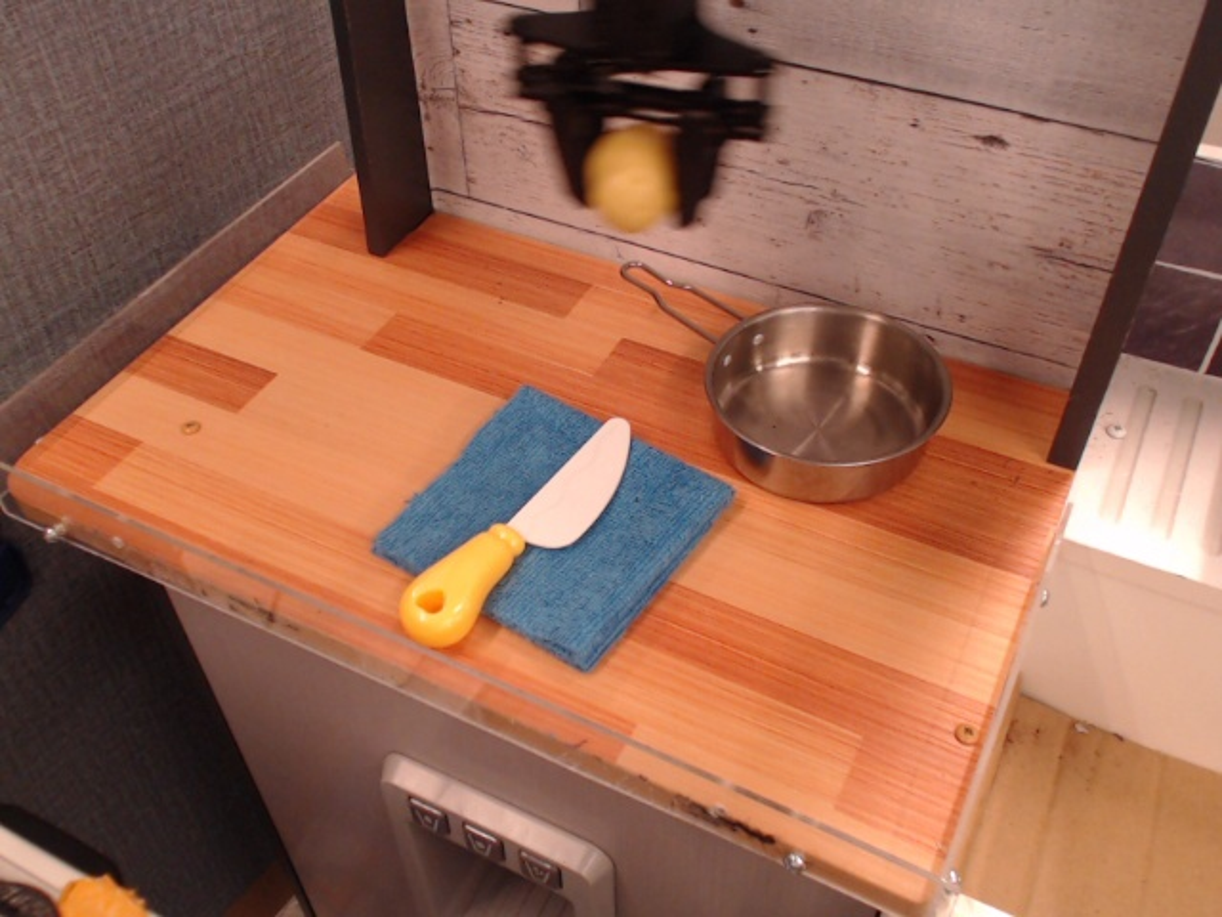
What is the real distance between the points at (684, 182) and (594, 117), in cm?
4.5
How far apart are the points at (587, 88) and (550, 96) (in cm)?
1.4
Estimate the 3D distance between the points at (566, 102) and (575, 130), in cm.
1.2
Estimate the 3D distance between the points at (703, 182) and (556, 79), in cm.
6.6
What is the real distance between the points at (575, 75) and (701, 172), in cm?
5.9
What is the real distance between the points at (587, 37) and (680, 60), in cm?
3.8
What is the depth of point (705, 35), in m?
0.413
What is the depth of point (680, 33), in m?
0.408
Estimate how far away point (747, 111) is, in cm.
41.1
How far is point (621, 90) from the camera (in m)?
0.424
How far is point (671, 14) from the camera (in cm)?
39.4
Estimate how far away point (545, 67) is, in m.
0.438
